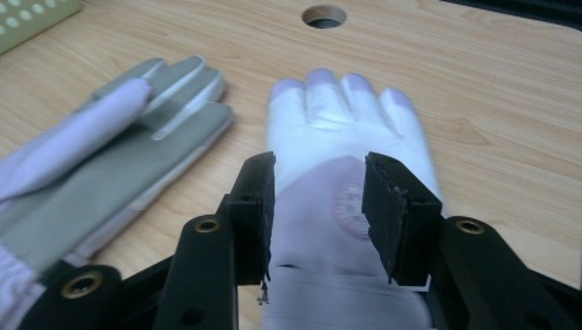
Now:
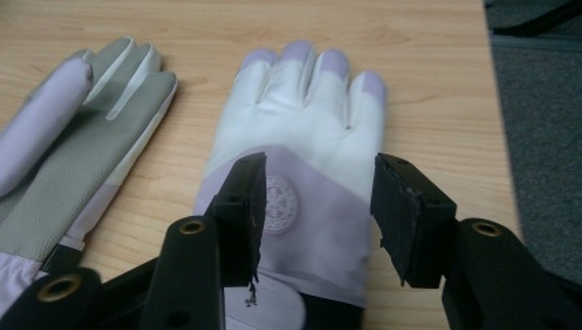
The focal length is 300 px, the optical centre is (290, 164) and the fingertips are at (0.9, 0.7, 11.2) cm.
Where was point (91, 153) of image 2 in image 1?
[127, 170]
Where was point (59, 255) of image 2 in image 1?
[60, 270]
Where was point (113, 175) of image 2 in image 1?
[139, 199]
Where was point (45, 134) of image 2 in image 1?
[99, 136]
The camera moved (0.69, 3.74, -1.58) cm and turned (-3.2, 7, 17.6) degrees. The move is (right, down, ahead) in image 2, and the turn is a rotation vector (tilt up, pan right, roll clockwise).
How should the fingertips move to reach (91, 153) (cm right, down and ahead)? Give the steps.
Match in image 1: (127, 170)
Lens distortion: small
With the camera's turn undone = (127, 170) rotated by (3.2, -7, -17.6) degrees = (85, 212)
Parallax in y = 212 − 153 = 59 px
Pixels from centre = 212 − 164 = 48 px
Depth = (focal length × move down − pixels from centre × move ahead) / parallax = (300 × 3.74 − 48 × (-1.58)) / 59 = (1122 − (-75.84)) / 59 = 1197.84 / 59 = 20.3 cm
Right of the camera = (x − centre x) × depth / focal length = (91 − 290) × 20.3 / 300 = -13.5 cm
Down from the camera = (y − centre y) × depth / focal length = (153 − 164) × 20.3 / 300 = -0.7 cm
From the fingertips = (right, down, depth) − fingertips = (-13.5, -0.7, 20.3) − (0.9, 0.7, 11.2) = (-14.4, -1.4, 9.1) cm
Would the fingertips close on that exact spot? no
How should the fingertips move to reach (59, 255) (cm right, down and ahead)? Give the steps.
Match in image 1: (60, 270)
Lens distortion: small
With the camera's turn undone = (60, 270) rotated by (3.2, -7, -17.6) degrees = (49, 336)
Parallax in y = 336 − 255 = 81 px
Pixels from centre = 336 − 164 = 172 px
Depth = (focal length × move down − pixels from centre × move ahead) / parallax = (300 × 3.74 − 172 × (-1.58)) / 81 = (1122 − (-271.76)) / 81 = 1393.76 / 81 = 17.2 cm
Right of the camera ≈ -13.4 cm
Down from the camera ≈ 5.2 cm
From the fingertips = (right, down, depth) − fingertips = (-13.4, 5.2, 17.2) − (0.9, 0.7, 11.2) = (-14.3, 4.5, 6.0) cm
Would the fingertips close on that exact spot? no
